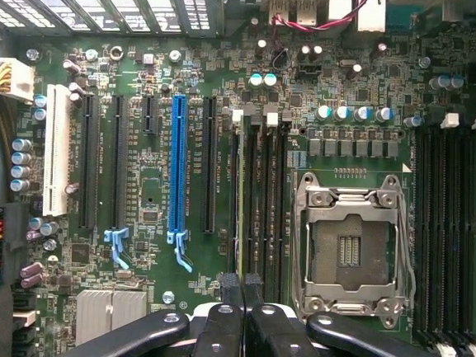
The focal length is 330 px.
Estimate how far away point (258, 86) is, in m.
0.219
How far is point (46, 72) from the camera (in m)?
0.226
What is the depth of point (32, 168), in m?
0.225
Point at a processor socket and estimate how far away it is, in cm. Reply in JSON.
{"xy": [352, 246], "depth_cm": 21.7}
